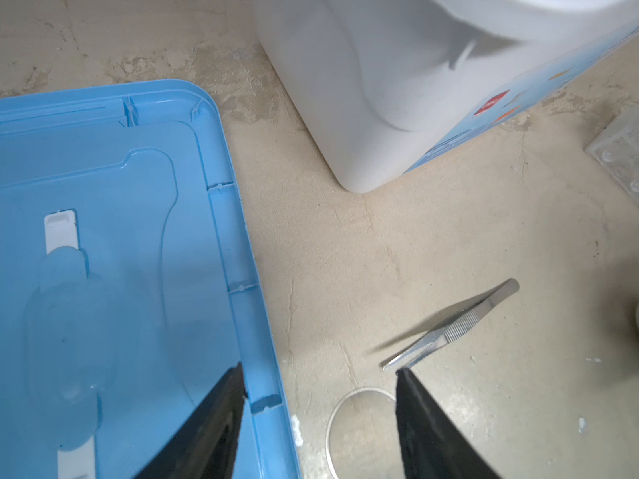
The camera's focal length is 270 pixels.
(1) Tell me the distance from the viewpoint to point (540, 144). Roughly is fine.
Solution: Point (540, 144) sits 28 cm from the camera.
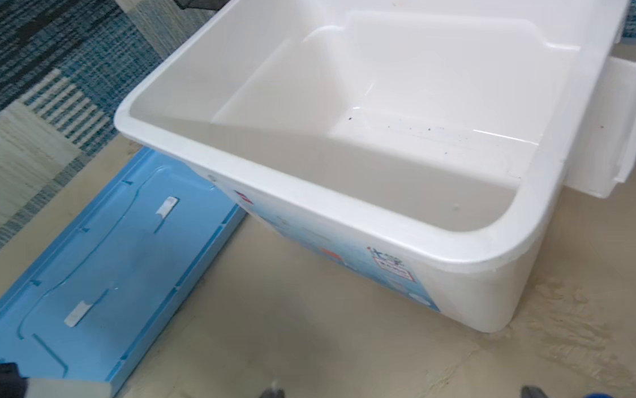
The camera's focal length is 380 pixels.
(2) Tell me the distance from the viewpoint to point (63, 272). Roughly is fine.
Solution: Point (63, 272) sits 55 cm from the camera.
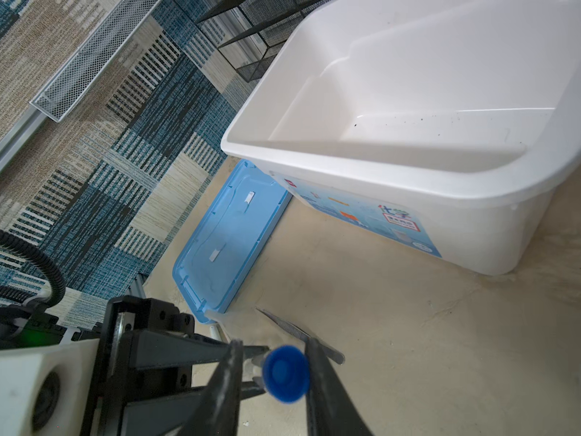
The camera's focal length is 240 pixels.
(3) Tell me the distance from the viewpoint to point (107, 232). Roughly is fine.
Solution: Point (107, 232) sits 65 cm from the camera.
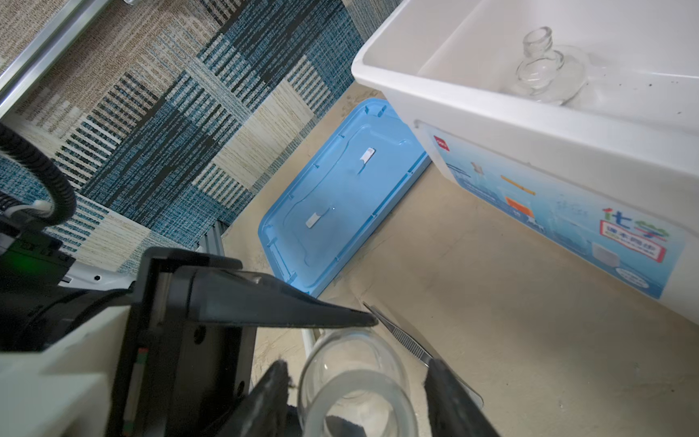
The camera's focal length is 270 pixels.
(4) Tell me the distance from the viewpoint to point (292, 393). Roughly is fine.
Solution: Point (292, 393) sits 32 cm from the camera.
